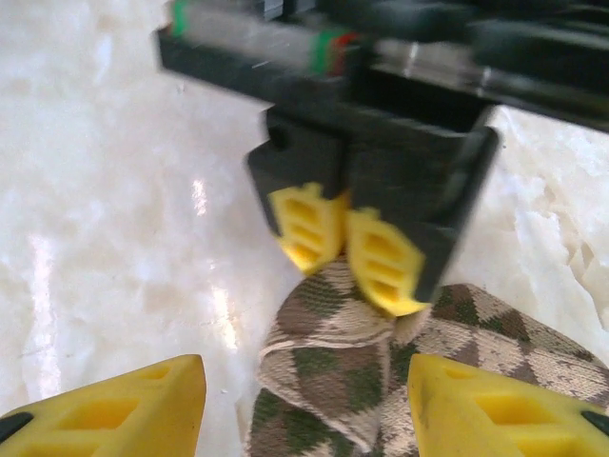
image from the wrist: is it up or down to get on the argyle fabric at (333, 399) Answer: down
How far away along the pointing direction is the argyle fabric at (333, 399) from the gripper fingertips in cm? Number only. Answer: 0.7
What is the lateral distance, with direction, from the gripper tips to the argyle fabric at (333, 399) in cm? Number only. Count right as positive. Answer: 0.8
